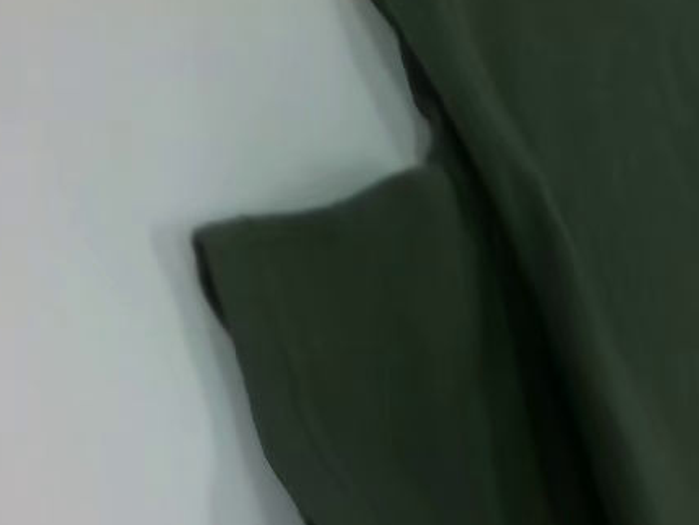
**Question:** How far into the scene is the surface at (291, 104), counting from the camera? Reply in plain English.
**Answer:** The camera is 0.274m from the surface at (291, 104).

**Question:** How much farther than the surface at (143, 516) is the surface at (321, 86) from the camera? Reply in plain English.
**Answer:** by 0.086m

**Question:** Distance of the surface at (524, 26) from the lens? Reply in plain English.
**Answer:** It's 0.340m away.

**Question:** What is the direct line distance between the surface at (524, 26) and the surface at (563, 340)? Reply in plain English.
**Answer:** About 0.124m.

